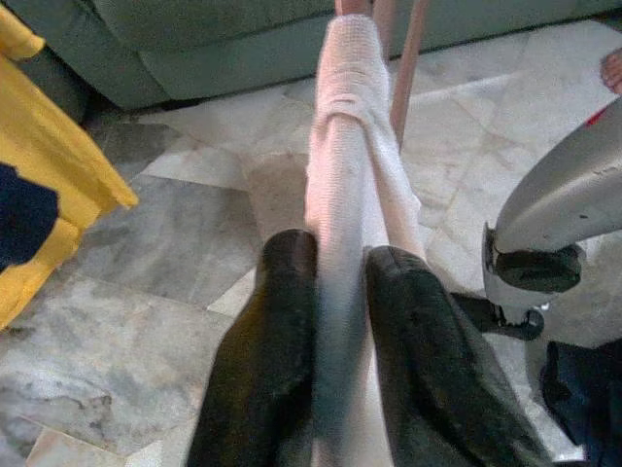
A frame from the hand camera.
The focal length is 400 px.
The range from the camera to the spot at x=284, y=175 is 951 millimetres.
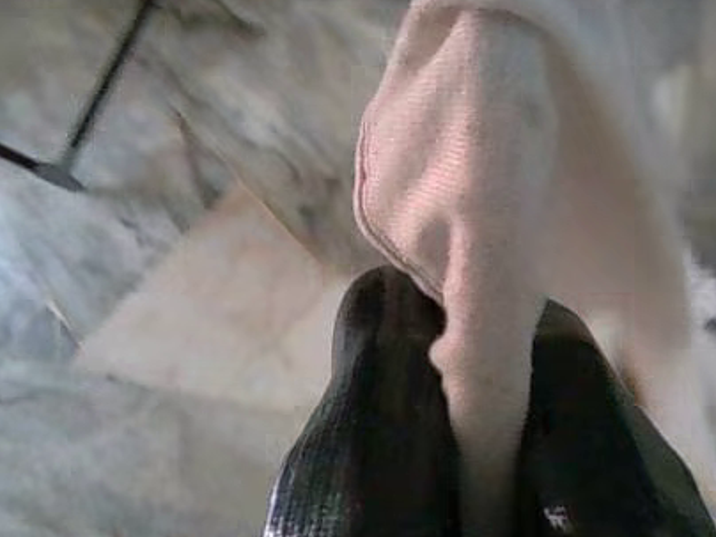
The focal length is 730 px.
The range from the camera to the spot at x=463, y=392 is 63 millimetres.
